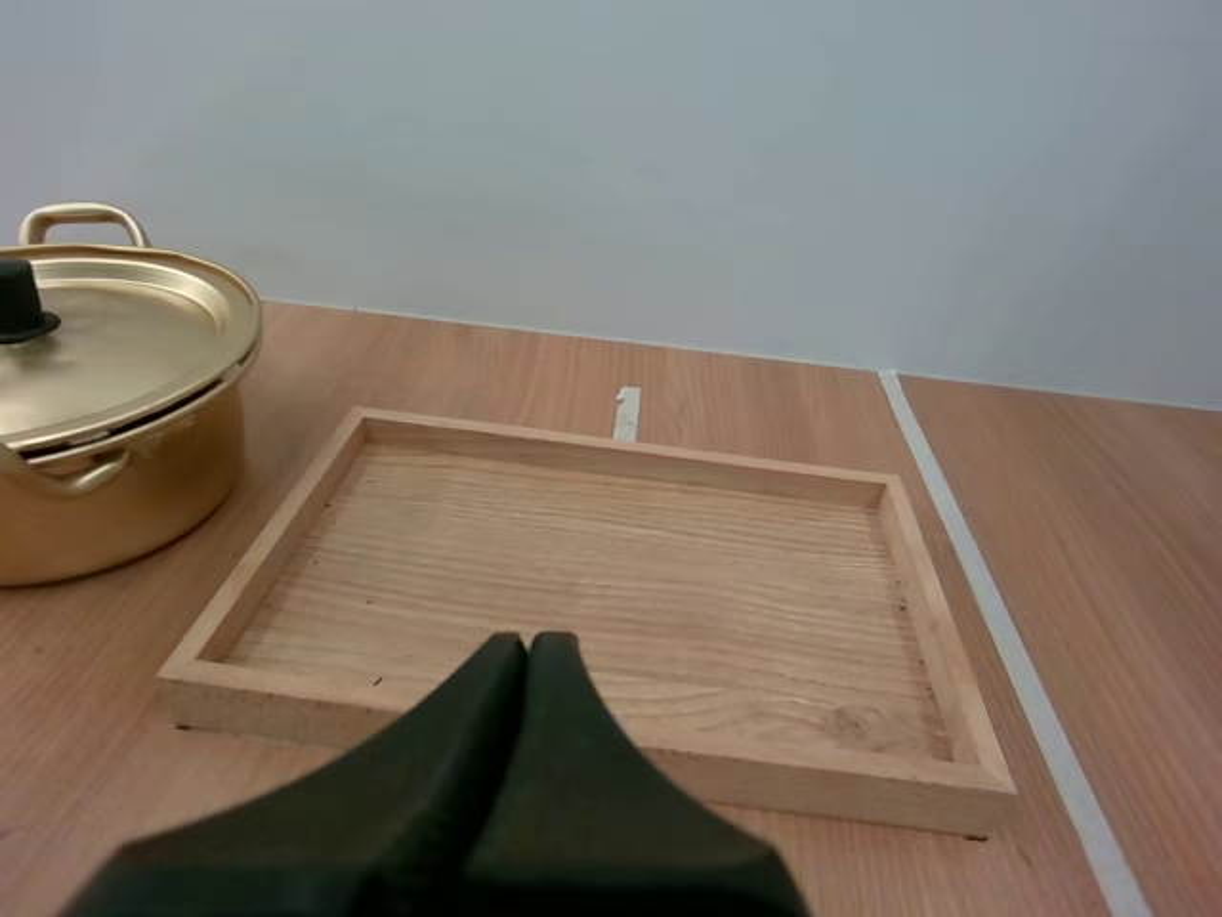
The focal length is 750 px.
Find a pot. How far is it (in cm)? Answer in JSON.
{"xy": [128, 342], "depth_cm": 28.8}
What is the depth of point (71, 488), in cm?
24.4
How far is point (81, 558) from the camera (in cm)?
27.5
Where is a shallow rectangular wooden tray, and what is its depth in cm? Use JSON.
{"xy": [753, 602], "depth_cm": 29.5}
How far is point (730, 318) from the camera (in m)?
0.472
